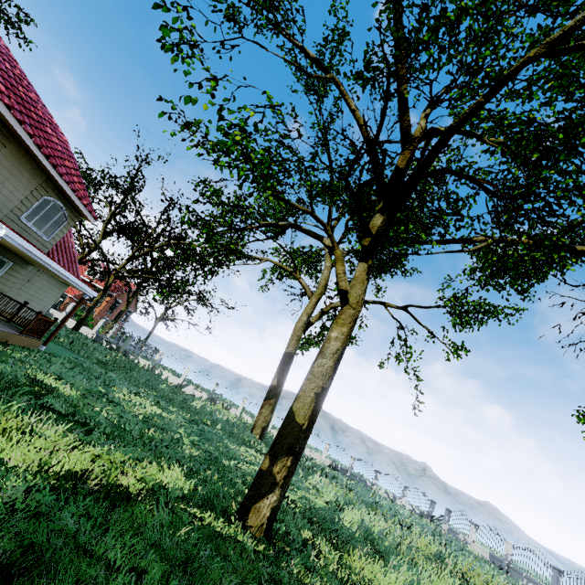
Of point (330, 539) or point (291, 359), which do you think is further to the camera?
point (291, 359)

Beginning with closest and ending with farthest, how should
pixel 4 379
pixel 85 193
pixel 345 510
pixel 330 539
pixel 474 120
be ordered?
pixel 4 379 → pixel 330 539 → pixel 474 120 → pixel 345 510 → pixel 85 193

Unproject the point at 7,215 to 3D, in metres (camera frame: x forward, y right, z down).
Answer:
(11.41, -11.10, -3.01)

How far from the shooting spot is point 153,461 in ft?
22.4

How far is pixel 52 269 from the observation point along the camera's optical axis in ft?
35.0

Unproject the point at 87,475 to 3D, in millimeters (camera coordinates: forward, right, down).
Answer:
(4488, -3149, 2812)

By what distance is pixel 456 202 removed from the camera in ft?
46.4

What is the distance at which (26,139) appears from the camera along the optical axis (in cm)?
1016

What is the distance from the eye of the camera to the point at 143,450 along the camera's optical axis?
274 inches

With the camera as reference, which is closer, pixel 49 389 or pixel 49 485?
pixel 49 485

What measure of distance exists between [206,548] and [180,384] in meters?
26.5

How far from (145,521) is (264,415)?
1782 centimetres

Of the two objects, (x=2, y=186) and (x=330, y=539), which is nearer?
(x=330, y=539)

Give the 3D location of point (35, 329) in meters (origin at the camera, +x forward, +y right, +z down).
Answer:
(11.84, -10.42, 1.50)

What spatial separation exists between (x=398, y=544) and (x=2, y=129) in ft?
67.0

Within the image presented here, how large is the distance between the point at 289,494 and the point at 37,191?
51.6 feet

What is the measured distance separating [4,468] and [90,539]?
1.60 m

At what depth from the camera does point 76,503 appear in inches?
154

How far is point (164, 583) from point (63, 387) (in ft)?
25.5

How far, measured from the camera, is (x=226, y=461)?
10.9m

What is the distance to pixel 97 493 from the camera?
13.7 ft

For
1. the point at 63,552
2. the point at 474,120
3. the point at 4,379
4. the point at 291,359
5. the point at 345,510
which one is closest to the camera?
the point at 63,552

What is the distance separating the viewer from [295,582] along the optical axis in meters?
4.79
